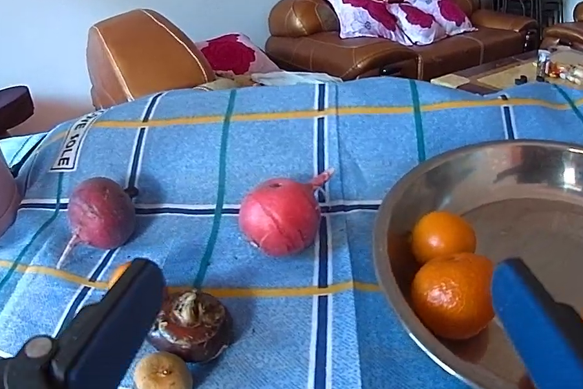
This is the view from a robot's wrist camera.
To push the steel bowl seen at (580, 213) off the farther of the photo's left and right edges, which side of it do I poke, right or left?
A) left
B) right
B) right
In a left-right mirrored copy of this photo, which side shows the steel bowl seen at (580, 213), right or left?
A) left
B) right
A) left
